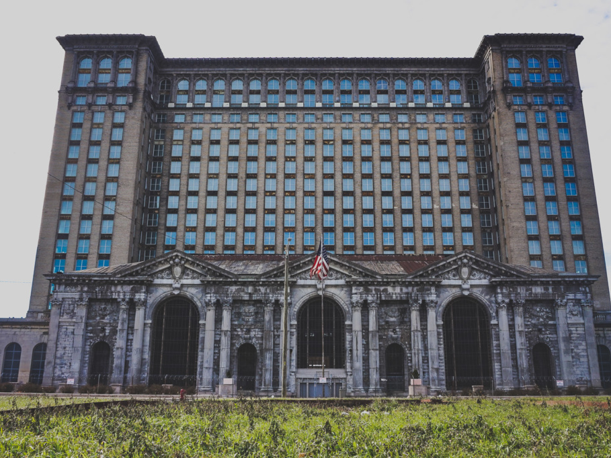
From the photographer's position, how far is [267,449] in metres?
12.3

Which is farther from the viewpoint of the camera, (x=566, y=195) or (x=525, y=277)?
(x=566, y=195)

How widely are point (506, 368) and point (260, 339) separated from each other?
23.8 m

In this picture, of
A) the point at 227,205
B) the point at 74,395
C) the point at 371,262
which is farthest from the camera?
the point at 227,205

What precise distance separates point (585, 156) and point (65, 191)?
7571 centimetres

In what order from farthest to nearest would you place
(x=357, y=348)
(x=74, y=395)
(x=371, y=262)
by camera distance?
(x=371, y=262), (x=357, y=348), (x=74, y=395)

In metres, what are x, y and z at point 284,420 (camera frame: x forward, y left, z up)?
(18.32, 0.74, -6.86)

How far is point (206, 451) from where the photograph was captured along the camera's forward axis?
11.9m

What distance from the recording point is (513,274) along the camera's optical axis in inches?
2000

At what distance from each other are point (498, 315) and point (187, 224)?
1796 inches

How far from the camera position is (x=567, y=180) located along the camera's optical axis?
7350 cm

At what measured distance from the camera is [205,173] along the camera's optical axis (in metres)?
78.0

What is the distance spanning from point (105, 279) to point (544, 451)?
156 feet

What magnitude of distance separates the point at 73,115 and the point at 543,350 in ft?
231

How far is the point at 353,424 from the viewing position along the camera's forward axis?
16719 millimetres

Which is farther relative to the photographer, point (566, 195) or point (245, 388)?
point (566, 195)

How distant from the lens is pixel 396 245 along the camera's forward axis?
2935 inches

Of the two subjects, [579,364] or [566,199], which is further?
[566,199]

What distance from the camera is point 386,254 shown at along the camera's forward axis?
74.2 meters

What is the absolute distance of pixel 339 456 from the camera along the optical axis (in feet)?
39.0

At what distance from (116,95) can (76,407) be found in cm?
6674

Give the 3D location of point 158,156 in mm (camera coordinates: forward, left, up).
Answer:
(79479, 22660, 11282)

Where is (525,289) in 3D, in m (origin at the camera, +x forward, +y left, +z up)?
(50.75, -21.94, -6.05)
